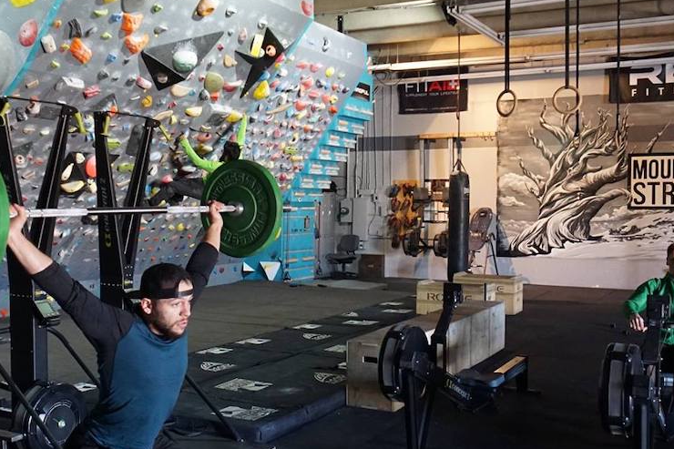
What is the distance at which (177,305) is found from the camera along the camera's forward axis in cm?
202

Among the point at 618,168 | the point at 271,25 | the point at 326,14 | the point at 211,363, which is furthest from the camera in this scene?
the point at 618,168

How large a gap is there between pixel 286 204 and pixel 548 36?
157 inches

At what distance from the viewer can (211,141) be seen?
7.17m

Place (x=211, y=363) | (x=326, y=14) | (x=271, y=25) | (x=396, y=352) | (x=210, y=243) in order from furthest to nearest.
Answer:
(x=326, y=14), (x=271, y=25), (x=211, y=363), (x=396, y=352), (x=210, y=243)

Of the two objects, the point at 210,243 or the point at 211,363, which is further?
the point at 211,363

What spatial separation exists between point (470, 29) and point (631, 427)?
20.1ft

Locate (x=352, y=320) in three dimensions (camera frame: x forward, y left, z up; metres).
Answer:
(7.26, -0.14, -0.89)

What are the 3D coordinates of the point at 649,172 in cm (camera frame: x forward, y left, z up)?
(1017, -403, 67)

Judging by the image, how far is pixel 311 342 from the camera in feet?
19.7

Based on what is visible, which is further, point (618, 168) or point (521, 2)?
point (618, 168)

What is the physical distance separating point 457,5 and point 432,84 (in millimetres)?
3657

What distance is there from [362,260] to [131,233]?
8262mm

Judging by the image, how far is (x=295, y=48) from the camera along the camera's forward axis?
677cm

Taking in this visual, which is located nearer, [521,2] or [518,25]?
[521,2]

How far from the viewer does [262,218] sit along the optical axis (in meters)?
3.08

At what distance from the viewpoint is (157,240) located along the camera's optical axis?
799 cm

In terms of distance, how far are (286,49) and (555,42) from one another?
486cm

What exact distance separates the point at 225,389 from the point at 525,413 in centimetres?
168

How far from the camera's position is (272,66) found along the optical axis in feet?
21.7

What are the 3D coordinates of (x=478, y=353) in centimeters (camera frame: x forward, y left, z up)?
(531, -96, -88)

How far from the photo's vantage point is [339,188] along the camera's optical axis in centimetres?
1200

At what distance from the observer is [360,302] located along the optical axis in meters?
8.65
